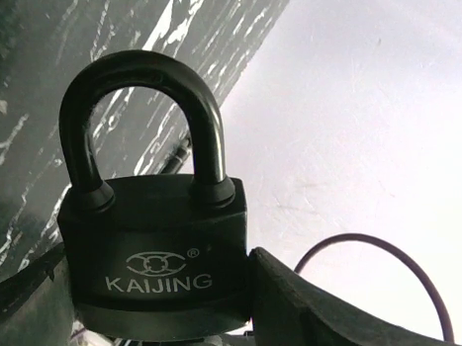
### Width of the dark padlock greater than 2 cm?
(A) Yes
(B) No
(A) Yes

